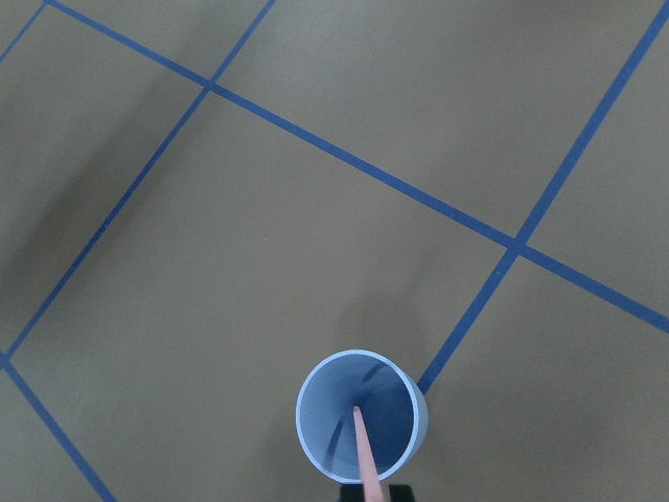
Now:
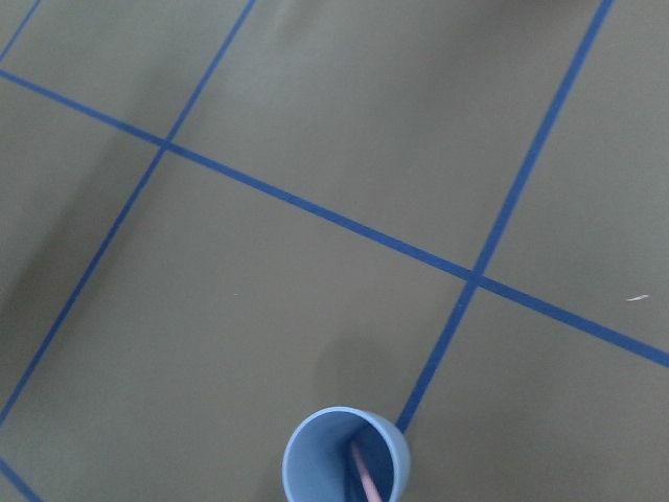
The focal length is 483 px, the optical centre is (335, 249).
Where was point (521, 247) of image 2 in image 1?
[570, 219]
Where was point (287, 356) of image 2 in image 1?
[311, 306]
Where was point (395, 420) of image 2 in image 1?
[416, 381]
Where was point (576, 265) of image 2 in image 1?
[628, 242]
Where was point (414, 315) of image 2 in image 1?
[447, 278]
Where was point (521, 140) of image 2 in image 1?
[583, 108]
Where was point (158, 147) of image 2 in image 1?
[202, 87]
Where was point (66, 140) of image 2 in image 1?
[111, 73]
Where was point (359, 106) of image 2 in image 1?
[413, 60]
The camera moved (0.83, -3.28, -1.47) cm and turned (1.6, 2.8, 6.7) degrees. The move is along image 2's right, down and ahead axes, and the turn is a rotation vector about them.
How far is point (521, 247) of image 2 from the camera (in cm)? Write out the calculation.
Match in image 1: (570, 219)
Lens distortion: small
With the camera's turn undone = (570, 219) rotated by (-1.6, -2.8, -6.7) degrees = (537, 208)
Disparity in y = 208 - 247 = -39 px
Pixels from centre = 208 - 249 = -41 px
Depth = (focal length * move down - pixels from centre * move ahead) / disparity = (483 * (-3.28) - (-41) * (-1.47)) / (-39) = (-1584.24 - 60.27) / (-39) = -1644.51 / (-39) = 42.2 cm
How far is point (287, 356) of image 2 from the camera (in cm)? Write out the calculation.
Match in image 1: (311, 306)
Lens distortion: small
With the camera's turn undone = (311, 306) rotated by (-1.6, -2.8, -6.7) degrees = (295, 324)
Disparity in y = 324 - 356 = -32 px
Pixels from centre = 324 - 249 = 75 px
Depth = (focal length * move down - pixels from centre * move ahead) / disparity = (483 * (-3.28) - 75 * (-1.47)) / (-32) = (-1584.24 - (-110.25)) / (-32) = -1473.99 / (-32) = 46.1 cm
